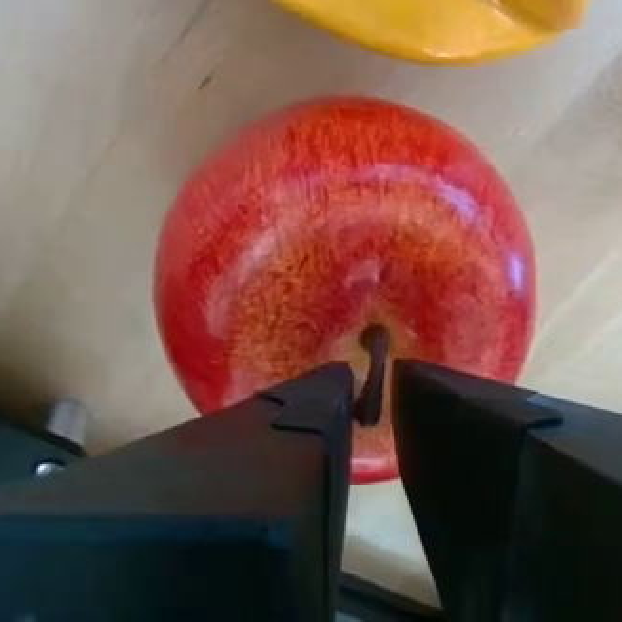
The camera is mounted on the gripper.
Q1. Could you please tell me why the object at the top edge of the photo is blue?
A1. It's actually yellow, not blue.

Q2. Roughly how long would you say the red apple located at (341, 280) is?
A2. 7.3 centimetres

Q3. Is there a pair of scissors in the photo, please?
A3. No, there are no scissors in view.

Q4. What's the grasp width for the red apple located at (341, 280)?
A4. 5.1 centimetres

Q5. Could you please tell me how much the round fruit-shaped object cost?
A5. I'm sorry, but I can't tell its price from the photo.

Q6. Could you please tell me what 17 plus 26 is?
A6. It's 43.

